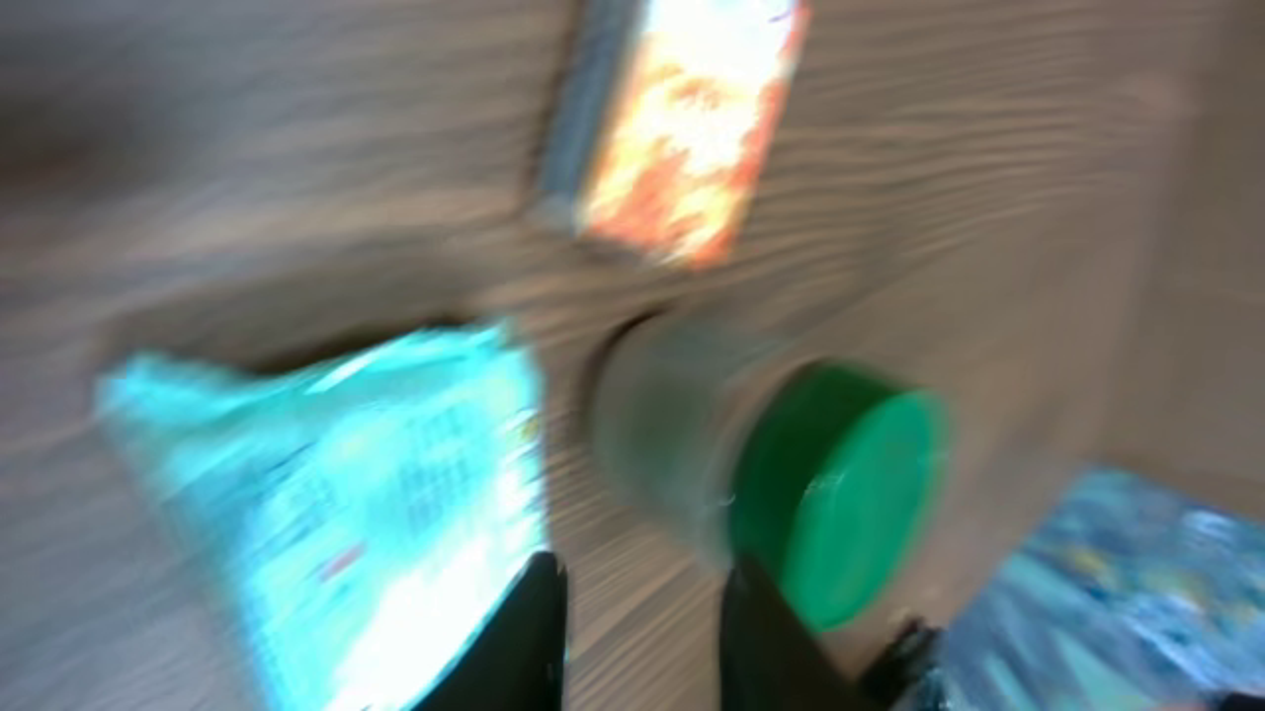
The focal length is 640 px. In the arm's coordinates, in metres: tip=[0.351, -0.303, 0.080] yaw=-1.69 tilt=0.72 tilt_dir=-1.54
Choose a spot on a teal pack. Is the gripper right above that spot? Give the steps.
Teal pack: pixel (340, 476)
Going straight down, the gripper lands at: (444, 435)
Error right in the picture ≈ -0.022 m
Error up in the picture ≈ -0.005 m
Picture right, in the arm's axes = (cos(yaw), sin(yaw)) = (cos(-1.69), sin(-1.69)) = (-0.119, -0.993)
Picture up, in the arm's axes = (-sin(yaw), cos(yaw)) = (0.993, -0.119)
Move = error right · picture right + error up · picture up = -0.022 · (-0.119, -0.993) + (-0.005) · (0.993, -0.119) = (-0.002, 0.022) m
New position = tip + move = (0.351, -0.303) + (-0.002, 0.022) = (0.349, -0.281) m
Distance to move = √((-0.002)² + 0.022²) = 0.022 m
Lined up (within 0.02 m)? 0.022 ≥ 0.02, so no
